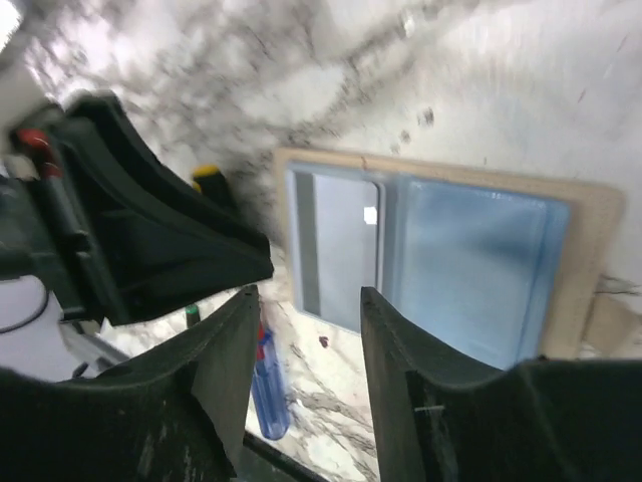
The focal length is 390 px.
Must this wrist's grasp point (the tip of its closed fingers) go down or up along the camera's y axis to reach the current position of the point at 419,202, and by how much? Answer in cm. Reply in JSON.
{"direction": "up", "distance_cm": 3.8}

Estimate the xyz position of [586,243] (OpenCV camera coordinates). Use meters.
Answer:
(0.095, 0.000, 0.141)

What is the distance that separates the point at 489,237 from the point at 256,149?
0.143m

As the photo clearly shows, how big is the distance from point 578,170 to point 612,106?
0.071 feet

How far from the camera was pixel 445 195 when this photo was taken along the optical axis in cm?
16.5

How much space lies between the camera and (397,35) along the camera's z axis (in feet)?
0.522

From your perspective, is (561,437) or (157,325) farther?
(157,325)

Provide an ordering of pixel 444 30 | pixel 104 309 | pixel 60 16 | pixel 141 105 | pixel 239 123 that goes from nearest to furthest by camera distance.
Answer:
pixel 444 30
pixel 104 309
pixel 239 123
pixel 141 105
pixel 60 16

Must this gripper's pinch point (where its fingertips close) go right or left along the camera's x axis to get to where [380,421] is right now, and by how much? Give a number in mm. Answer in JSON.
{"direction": "right", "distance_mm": 20}

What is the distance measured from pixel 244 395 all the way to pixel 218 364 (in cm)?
3.3

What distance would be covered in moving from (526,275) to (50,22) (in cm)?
43.9

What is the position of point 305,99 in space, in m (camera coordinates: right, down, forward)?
(-0.010, -0.073, 0.200)

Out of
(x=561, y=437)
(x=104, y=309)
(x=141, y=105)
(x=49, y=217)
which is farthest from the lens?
(x=141, y=105)

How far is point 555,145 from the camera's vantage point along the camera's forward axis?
0.137 meters

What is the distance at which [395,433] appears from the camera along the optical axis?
8.0 cm

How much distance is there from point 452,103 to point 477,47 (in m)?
0.021

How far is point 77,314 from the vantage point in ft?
0.608

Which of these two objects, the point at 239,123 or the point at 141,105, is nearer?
the point at 239,123

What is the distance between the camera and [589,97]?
0.415 ft

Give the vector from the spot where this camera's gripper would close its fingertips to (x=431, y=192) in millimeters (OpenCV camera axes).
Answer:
(52, -42, 21)

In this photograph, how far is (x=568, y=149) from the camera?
0.444 feet

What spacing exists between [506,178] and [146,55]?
25.4cm

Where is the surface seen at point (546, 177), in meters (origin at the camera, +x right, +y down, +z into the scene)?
(0.081, -0.024, 0.142)

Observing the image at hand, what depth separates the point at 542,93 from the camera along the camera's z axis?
0.134m

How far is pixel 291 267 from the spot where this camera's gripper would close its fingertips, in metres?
0.103

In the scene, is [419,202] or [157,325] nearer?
[419,202]

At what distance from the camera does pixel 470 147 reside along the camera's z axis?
0.156 m
